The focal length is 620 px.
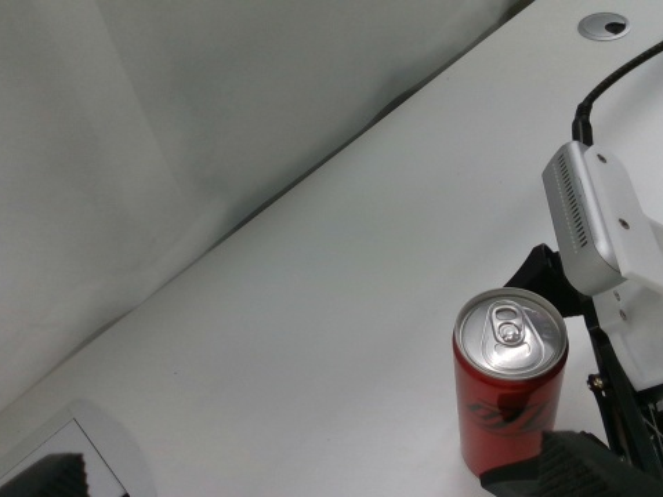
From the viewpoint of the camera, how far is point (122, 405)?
1.598 feet

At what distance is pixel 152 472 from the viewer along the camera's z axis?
45.0 centimetres

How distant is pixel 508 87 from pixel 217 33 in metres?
0.279

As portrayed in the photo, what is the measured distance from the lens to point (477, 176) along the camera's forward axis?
52.8 centimetres

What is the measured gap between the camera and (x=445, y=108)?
0.582 meters

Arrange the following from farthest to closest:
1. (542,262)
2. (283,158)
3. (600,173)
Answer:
(283,158), (542,262), (600,173)

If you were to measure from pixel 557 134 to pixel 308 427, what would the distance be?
32.8cm

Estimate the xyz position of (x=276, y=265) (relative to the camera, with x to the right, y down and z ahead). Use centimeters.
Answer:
(-4.5, 1.4, 52.2)

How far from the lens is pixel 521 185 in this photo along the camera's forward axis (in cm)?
51.2

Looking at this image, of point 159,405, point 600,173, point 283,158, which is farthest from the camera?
point 283,158

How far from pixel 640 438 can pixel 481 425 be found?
8.0 cm

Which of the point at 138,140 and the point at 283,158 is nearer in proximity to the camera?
the point at 138,140

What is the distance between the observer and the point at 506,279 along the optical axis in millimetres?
463

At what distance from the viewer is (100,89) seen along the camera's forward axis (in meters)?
0.414

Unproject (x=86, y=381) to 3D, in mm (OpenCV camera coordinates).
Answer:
(-196, 107, 506)

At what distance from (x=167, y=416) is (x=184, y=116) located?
8.92 inches

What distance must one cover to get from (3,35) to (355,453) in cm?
33.1

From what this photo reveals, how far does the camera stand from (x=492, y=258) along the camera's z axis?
18.72 inches

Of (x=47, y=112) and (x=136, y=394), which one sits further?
(x=136, y=394)

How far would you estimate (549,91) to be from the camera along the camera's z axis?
1.886ft

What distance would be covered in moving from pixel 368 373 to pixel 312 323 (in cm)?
6.2

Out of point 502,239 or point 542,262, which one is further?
point 502,239

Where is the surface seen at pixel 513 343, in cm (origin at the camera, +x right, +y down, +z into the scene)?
(8.1, 4.2, 27.7)
